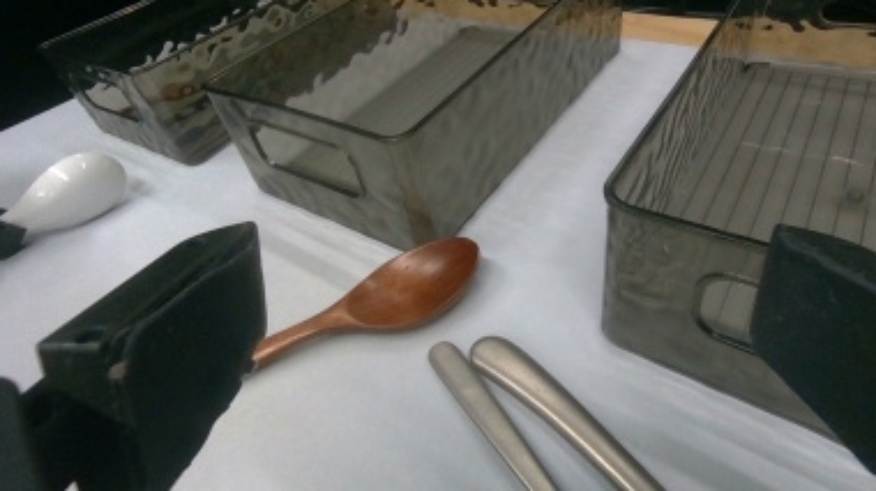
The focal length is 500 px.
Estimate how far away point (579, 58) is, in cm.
33.0
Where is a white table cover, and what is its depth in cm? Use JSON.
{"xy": [346, 420], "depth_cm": 20.0}
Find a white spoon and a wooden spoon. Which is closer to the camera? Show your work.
White spoon: pixel (77, 187), depth: about 32.2 cm
Wooden spoon: pixel (413, 289), depth: about 23.0 cm
Comparison: 23.0 < 32.2
Closer: wooden spoon
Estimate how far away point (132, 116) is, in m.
0.378
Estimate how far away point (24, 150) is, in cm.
43.0
